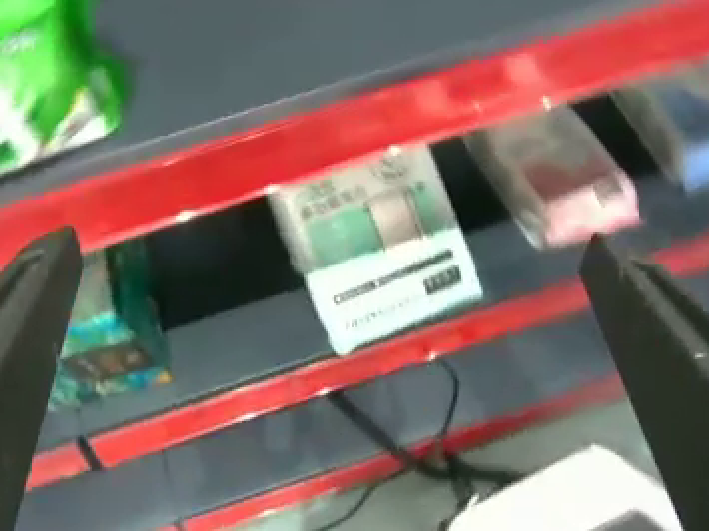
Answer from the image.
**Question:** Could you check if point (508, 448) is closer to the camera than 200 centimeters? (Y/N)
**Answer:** Y

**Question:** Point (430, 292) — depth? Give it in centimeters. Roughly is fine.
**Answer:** 71 centimeters

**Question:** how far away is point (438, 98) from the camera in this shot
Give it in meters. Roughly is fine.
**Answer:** 0.37 meters

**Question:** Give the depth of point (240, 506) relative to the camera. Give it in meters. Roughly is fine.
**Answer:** 1.03 meters

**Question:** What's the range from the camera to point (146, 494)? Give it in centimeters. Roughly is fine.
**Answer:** 101 centimeters

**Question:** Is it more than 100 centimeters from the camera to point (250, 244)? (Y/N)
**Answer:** N

